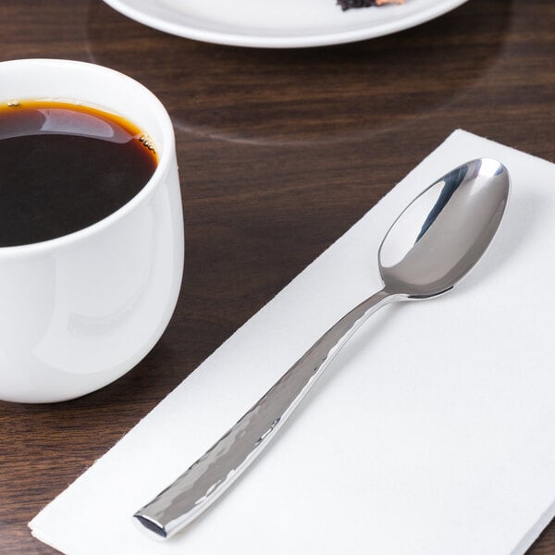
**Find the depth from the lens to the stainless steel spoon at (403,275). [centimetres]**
about 42.4 centimetres

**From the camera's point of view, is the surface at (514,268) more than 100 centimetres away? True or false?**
false

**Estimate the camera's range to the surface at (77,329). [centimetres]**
about 36.9 centimetres

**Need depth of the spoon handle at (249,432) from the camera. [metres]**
about 0.377 metres

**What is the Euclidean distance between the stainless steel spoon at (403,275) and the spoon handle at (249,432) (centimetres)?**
about 7.6 centimetres

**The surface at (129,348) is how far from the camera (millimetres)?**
about 384 millimetres

